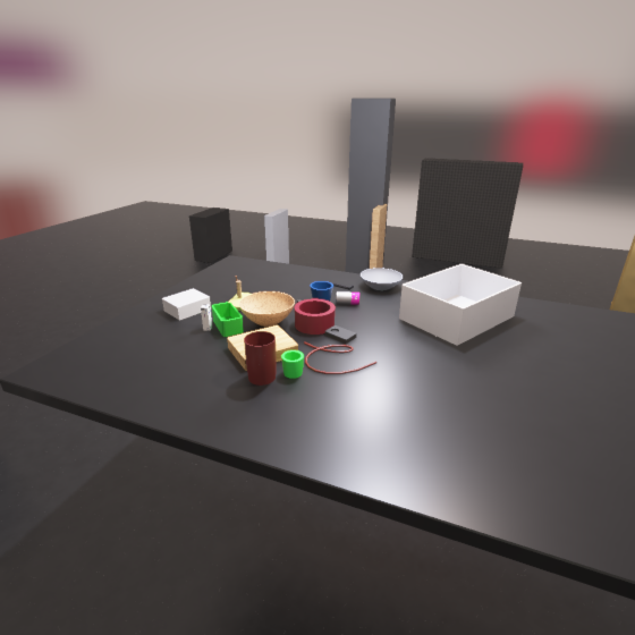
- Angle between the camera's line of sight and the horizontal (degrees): 26
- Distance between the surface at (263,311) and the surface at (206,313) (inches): 6
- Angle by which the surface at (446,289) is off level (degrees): 90
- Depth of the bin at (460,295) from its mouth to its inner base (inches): 3
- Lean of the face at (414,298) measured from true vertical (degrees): 0
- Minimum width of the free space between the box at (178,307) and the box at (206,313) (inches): 3
